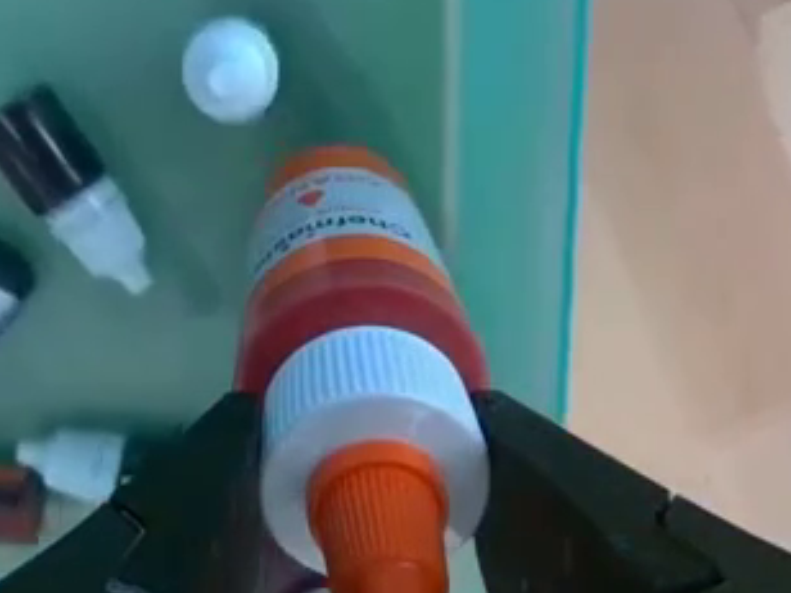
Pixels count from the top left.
the white cap near column 229, row 68 grip opening - 1.8 centimetres
lens-to-white cap near column 229, row 68 distance - 15.4 centimetres
